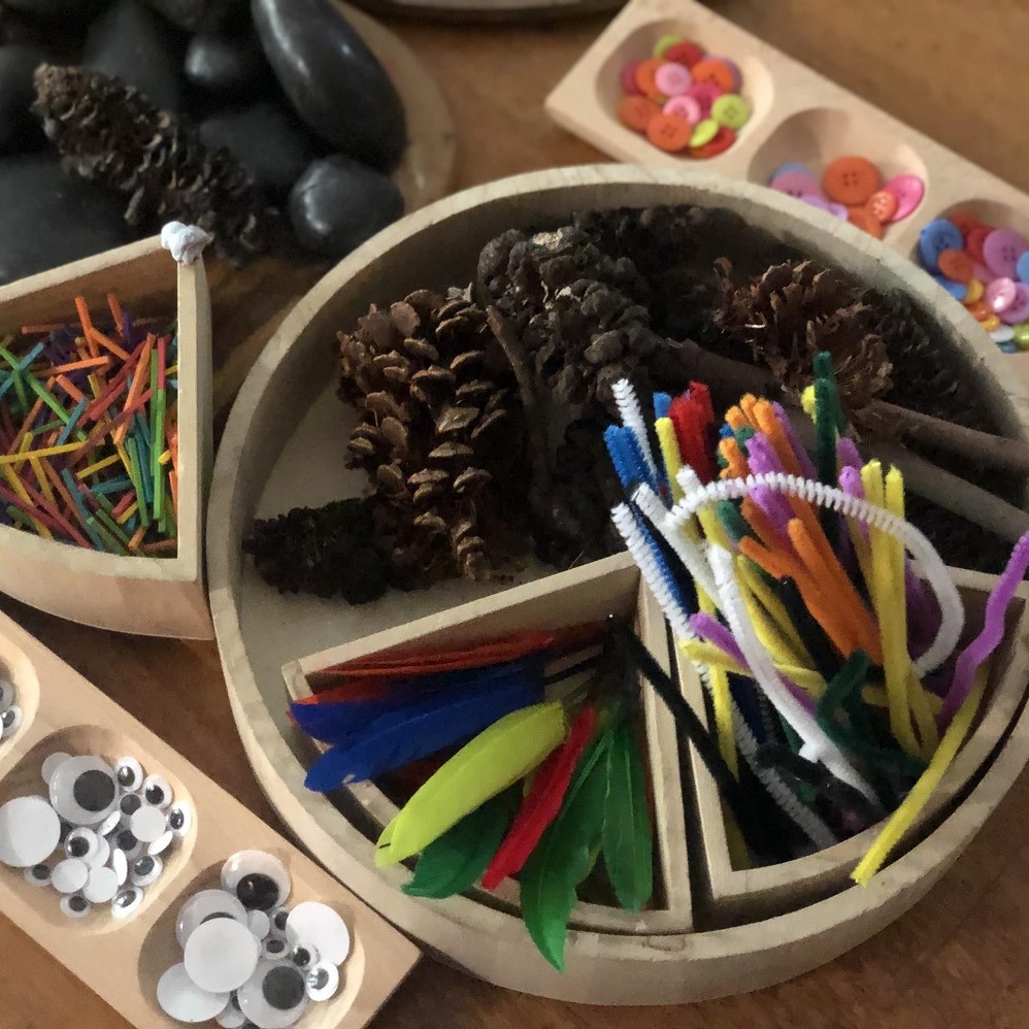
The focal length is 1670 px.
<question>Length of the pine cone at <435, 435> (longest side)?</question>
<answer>11.6 cm</answer>
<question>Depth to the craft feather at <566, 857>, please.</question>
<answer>62.1 cm</answer>
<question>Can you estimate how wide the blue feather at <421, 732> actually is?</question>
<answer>1.9 cm</answer>
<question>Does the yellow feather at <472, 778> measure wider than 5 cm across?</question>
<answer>nope</answer>
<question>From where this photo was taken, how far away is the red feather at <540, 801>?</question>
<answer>63.7 cm</answer>
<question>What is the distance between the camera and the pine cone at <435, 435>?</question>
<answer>67.7 cm</answer>
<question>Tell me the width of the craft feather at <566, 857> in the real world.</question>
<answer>2.1 cm</answer>
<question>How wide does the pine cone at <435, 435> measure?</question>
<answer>7.1 cm</answer>
